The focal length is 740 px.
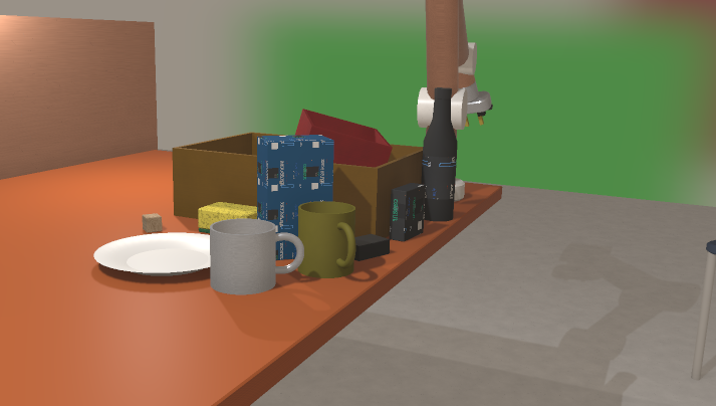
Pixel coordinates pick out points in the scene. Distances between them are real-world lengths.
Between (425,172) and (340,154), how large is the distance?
16.5 cm

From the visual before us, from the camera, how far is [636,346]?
8.859 feet

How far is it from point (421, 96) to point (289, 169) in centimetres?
49.8

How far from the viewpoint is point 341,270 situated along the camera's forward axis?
0.982m

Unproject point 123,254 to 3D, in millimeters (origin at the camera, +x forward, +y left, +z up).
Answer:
(1024, 329, -72)

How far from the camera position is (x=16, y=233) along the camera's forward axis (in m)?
1.141

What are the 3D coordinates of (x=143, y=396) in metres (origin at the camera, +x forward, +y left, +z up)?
(0.644, 0.189, -0.170)

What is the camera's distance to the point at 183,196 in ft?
4.165

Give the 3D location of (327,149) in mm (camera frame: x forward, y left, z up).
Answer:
(1038, 43, 76)

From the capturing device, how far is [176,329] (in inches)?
31.22

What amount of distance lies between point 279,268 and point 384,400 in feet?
4.591

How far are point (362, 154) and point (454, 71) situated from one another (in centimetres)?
29.9

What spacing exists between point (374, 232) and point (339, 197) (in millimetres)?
77

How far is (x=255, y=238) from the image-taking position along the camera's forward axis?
35.21 inches

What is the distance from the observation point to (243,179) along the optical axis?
1.214 m

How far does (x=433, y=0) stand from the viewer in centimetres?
133.2

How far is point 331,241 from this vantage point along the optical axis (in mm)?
966

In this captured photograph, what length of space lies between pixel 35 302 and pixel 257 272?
260mm
